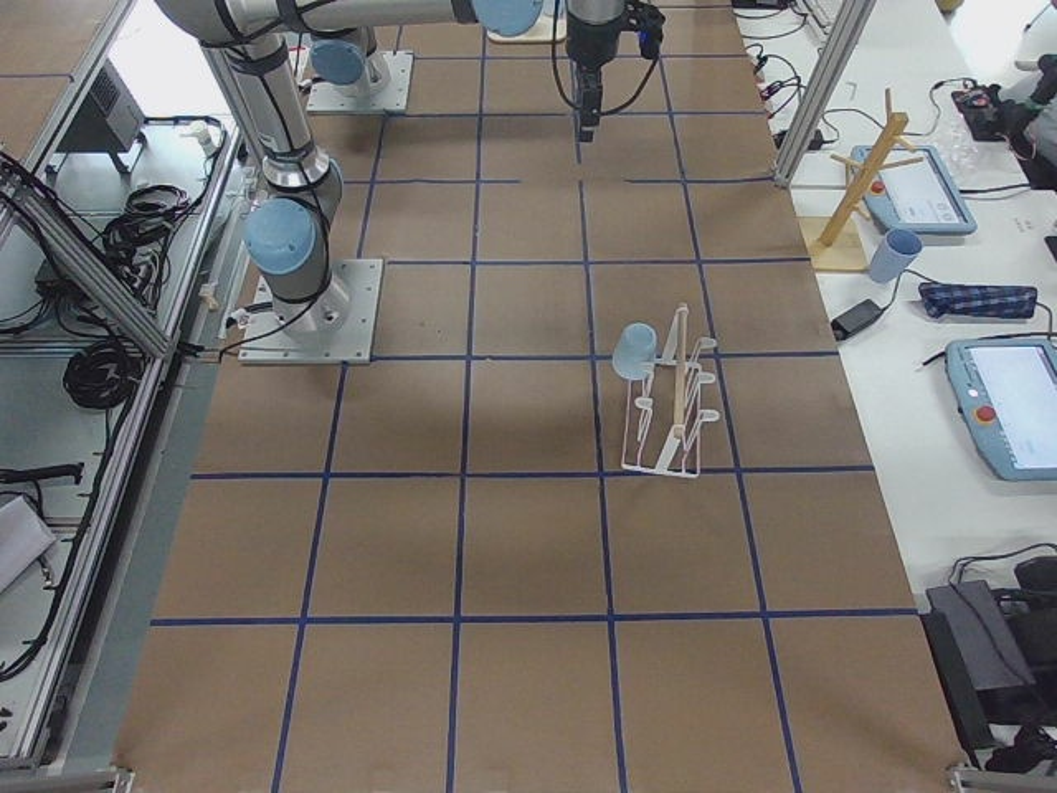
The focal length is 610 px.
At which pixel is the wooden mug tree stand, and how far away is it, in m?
(839, 240), 1.400 m
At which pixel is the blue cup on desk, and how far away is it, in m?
(899, 246), 1.310 m
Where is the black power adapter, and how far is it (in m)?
(867, 311), 1.300 m
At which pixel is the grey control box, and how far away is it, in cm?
(109, 119), 219.6 cm
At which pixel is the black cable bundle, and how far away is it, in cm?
(101, 374), 199.4 cm
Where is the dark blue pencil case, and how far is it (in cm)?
(938, 301), 130.4 cm
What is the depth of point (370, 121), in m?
1.522
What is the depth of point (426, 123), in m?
1.522
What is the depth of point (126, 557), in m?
1.805
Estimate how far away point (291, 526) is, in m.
1.021
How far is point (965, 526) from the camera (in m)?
1.088
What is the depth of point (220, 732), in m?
0.871
